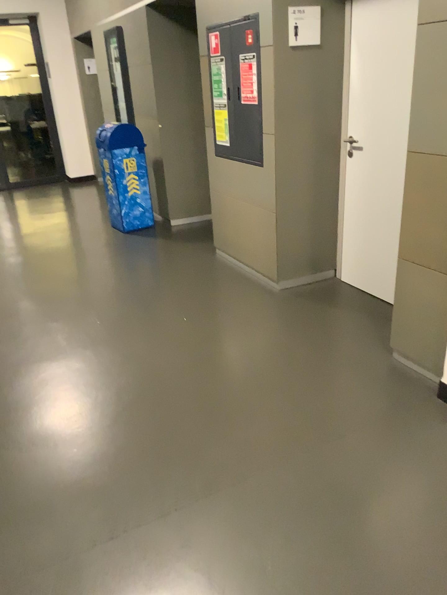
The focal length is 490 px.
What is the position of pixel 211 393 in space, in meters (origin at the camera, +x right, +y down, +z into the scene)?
(-0.05, 0.51, 2.47)

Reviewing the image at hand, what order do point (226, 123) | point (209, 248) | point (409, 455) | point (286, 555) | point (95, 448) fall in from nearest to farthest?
point (286, 555) → point (409, 455) → point (95, 448) → point (226, 123) → point (209, 248)

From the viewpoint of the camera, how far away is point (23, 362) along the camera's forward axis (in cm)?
287

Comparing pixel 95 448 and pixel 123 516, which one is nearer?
pixel 123 516

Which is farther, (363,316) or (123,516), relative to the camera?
(363,316)

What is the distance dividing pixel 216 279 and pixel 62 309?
1.16 metres

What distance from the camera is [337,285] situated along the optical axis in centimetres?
357

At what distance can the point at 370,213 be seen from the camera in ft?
10.5

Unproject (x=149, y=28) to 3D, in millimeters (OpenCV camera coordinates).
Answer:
(-696, -2496, 4672)

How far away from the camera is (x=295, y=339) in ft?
9.50

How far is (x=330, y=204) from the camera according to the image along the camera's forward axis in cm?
352

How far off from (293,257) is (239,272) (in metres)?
0.57

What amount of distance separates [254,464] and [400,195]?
1719 mm

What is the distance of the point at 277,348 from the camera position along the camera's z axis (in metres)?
2.81

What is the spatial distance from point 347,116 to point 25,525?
291cm

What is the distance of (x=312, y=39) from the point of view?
301 cm

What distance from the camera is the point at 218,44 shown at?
344 centimetres

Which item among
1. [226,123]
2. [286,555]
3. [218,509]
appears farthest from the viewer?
[226,123]

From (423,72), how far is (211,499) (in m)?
1.89

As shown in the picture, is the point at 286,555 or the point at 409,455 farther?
the point at 409,455

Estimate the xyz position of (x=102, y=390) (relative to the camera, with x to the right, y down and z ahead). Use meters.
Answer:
(-0.62, 0.52, 2.55)

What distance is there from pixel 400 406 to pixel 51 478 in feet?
5.10

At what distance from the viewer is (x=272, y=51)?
9.73ft
